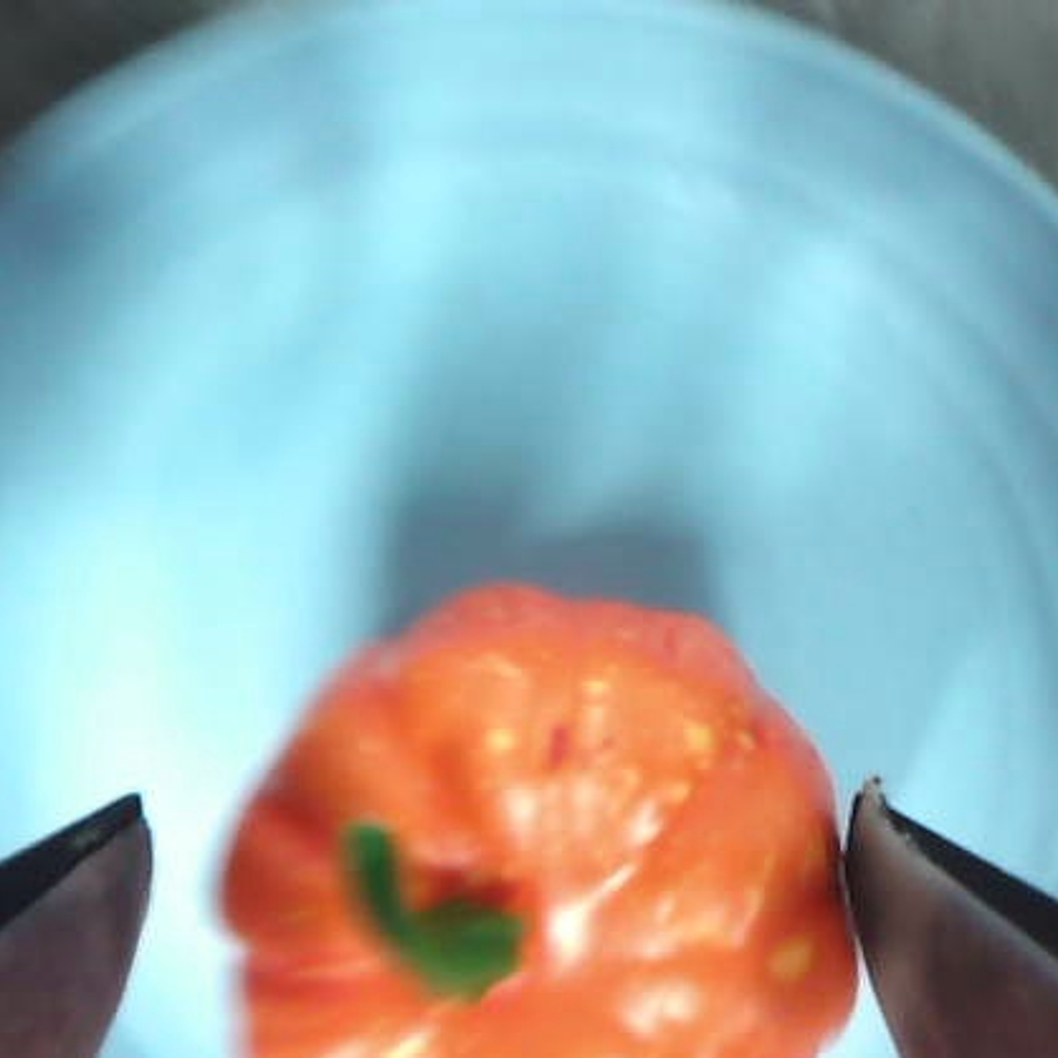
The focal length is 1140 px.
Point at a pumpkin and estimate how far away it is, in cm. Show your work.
Location: (545, 912)
Edges: (218, 899), (839, 899)
Apparent size = 839 - 218 = 621 px
True size: about 7.0 cm
Depth = focal length * true size / apparent size = 1140 * 7.0 / 621 = 12.9 cm
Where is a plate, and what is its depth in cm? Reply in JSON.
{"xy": [507, 383], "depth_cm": 17.4}
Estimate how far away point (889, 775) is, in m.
0.174
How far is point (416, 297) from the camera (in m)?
0.173
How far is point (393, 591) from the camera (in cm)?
17.8
